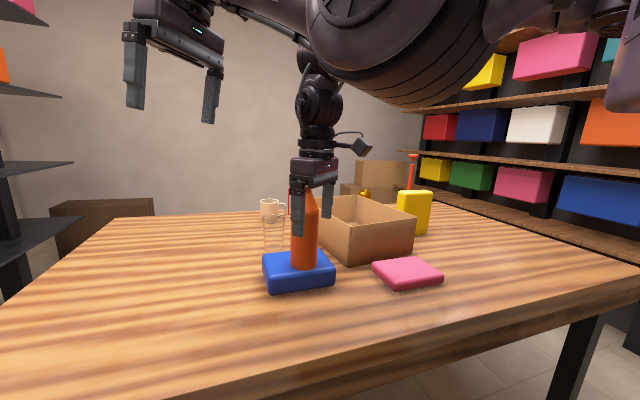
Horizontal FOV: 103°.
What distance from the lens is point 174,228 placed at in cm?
97.1

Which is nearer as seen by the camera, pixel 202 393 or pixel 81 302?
pixel 202 393

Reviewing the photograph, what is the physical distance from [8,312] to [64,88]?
2.835 metres

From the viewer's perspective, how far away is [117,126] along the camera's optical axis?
8.358ft

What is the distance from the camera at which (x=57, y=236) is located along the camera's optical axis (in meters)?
2.068

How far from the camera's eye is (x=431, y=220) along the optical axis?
122.2cm

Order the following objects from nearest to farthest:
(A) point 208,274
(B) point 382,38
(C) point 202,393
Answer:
1. (B) point 382,38
2. (C) point 202,393
3. (A) point 208,274

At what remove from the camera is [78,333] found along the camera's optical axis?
0.459 meters

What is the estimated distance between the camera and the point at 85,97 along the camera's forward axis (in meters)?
2.413

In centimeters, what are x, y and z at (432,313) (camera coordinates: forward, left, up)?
(55.7, -24.7, -24.9)

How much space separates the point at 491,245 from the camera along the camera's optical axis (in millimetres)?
951

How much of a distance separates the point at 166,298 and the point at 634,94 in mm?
786

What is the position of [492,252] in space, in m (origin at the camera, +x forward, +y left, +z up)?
(0.889, -0.604, -0.184)

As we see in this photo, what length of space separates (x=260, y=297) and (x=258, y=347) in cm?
14.5

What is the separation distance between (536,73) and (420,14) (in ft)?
7.362

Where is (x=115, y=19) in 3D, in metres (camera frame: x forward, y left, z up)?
(2.351, 1.894, 1.672)

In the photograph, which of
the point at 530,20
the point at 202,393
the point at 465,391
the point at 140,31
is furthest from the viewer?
the point at 465,391

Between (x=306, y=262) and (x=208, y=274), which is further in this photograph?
(x=208, y=274)

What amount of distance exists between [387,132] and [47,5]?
3.656 metres

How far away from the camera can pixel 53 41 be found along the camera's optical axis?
2250 millimetres

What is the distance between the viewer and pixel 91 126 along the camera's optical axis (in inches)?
97.61

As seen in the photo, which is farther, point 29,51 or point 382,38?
point 29,51

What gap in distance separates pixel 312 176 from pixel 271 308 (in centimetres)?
31.8
